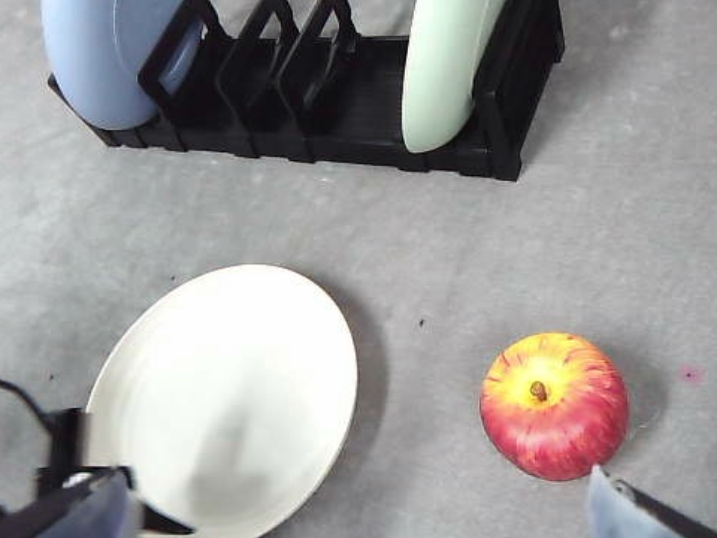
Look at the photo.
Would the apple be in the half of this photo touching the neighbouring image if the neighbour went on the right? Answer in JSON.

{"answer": "yes"}

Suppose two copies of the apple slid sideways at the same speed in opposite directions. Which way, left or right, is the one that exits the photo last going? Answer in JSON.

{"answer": "left"}

